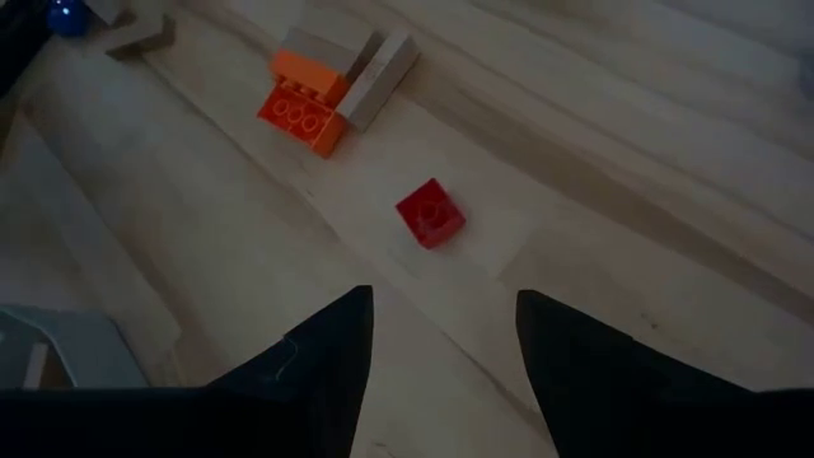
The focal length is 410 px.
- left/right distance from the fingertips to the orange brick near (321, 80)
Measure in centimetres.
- 7.6 cm left.
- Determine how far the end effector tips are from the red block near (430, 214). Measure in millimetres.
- 154 mm.
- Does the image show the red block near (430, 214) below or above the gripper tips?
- Above.
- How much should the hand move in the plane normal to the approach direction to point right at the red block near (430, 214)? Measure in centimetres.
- 0.1 cm right; 2.6 cm down.
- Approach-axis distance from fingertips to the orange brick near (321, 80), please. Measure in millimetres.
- Roughly 223 mm.
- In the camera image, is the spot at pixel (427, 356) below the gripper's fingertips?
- Yes.
